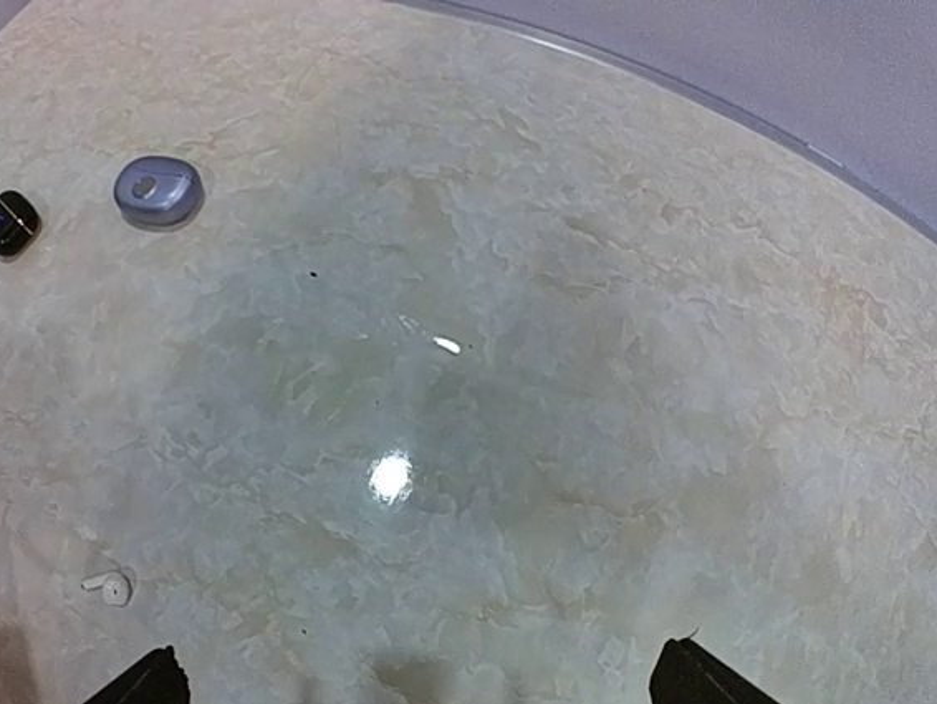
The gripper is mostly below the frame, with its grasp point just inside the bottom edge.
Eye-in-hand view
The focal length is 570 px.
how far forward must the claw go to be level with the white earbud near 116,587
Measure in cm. Along the tool axis, the white earbud near 116,587 sits beyond the tool tip by 13.7 centimeters.
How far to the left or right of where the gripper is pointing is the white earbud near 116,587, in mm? The lateral move that lines the hand up with the white earbud near 116,587 is 163 millimeters to the left.
